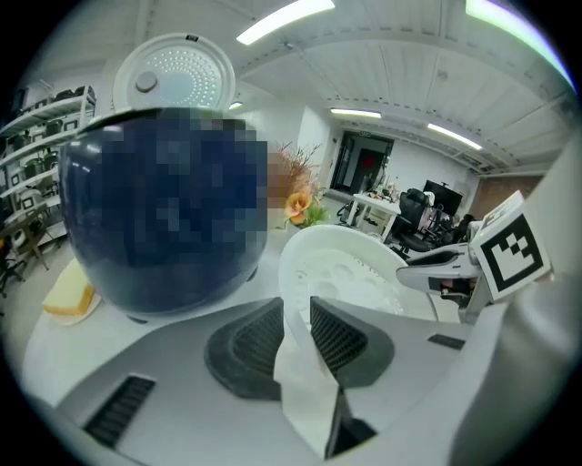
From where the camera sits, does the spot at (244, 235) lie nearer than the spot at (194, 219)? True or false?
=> false
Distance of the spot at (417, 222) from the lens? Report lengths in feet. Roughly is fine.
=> Roughly 6ft.
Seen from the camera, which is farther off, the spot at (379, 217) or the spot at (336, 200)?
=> It would be the spot at (336, 200).
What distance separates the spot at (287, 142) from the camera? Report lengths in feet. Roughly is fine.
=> Around 10ft.
